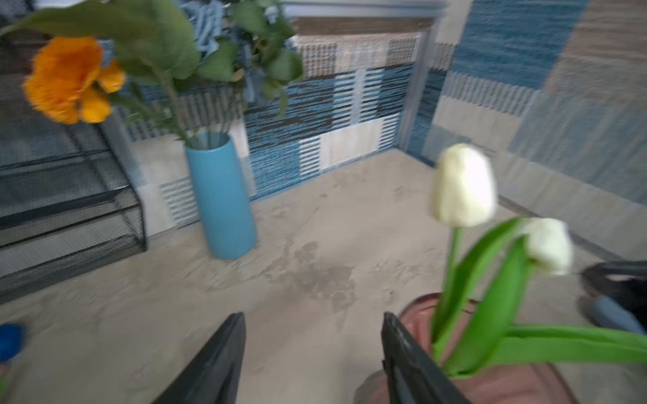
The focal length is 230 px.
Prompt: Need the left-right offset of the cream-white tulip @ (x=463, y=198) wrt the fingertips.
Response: 8.6 cm to the right.

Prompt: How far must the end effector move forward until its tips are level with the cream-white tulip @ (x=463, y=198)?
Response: Still 4.8 cm.

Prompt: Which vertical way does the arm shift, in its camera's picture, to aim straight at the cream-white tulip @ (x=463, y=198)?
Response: In the picture, up.

